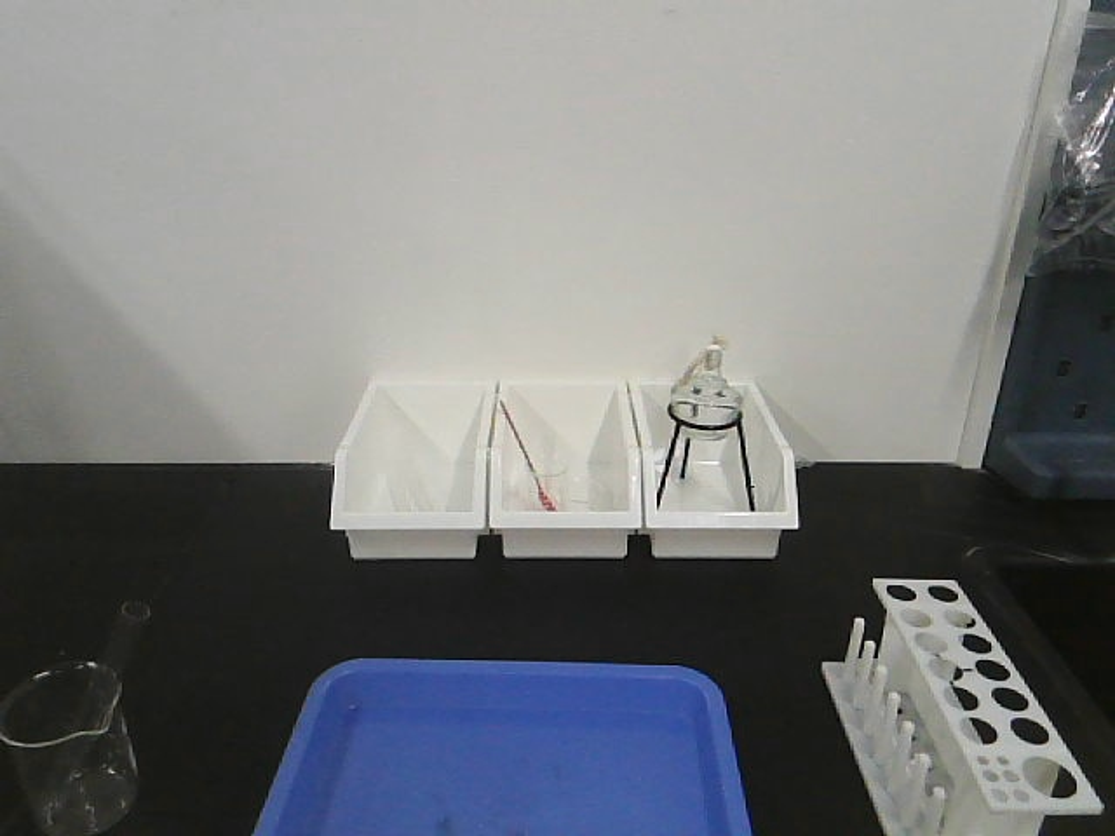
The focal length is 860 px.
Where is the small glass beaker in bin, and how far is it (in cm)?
(547, 490), 99.2 cm
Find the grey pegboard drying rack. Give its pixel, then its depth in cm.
(1065, 317), 98.2 cm
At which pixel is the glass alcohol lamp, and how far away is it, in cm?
(706, 417), 94.8 cm
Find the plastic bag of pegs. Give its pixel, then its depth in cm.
(1077, 194), 86.7 cm
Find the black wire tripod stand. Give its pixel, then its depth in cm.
(678, 425), 104.1 cm
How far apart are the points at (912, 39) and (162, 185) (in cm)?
82.4
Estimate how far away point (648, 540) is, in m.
0.889
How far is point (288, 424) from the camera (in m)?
1.068
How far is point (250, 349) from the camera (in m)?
1.035
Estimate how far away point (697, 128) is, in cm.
92.2
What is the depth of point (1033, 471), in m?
0.975
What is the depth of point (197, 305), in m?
1.014
